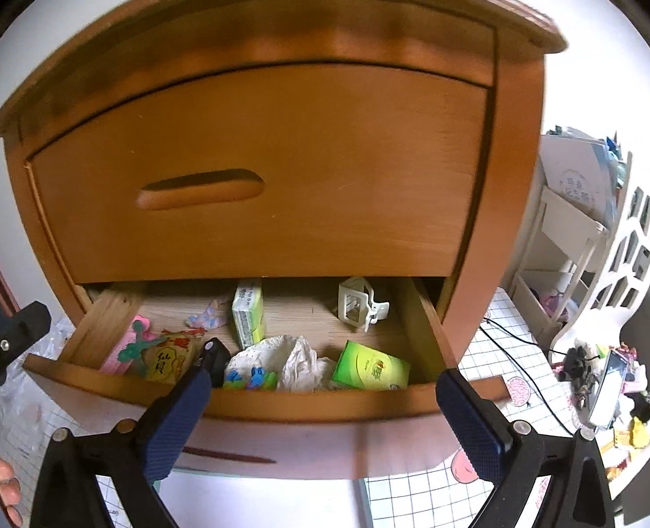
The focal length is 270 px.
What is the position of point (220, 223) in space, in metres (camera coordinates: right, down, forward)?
(-0.076, -0.030, 0.189)

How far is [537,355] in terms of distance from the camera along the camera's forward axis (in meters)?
0.435

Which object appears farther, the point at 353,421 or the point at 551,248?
the point at 551,248

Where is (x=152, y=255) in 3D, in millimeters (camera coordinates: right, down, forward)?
(-148, -10, 202)

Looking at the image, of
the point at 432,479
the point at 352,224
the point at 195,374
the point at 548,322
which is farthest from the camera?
the point at 548,322

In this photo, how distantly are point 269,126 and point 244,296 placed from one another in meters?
0.160

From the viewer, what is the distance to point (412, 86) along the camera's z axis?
13.7 cm

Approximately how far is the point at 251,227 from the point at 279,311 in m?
0.159

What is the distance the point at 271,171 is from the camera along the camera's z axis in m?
0.169

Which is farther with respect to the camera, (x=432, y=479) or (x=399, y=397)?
(x=432, y=479)

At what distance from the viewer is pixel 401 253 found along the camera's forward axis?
0.208 m

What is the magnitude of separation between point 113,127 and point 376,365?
0.954 feet

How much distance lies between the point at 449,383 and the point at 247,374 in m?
0.187

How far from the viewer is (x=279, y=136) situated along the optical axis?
0.156 m

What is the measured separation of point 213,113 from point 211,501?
1.399 feet

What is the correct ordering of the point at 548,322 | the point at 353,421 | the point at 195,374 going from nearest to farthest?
the point at 195,374 → the point at 353,421 → the point at 548,322

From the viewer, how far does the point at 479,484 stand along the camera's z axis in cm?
24.8

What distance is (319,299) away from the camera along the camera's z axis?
0.347m

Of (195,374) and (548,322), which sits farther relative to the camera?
(548,322)

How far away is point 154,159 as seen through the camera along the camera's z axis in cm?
15.5

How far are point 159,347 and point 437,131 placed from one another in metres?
0.311

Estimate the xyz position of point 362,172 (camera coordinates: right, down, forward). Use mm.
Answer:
(25, -60, 171)

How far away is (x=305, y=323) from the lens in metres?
0.313
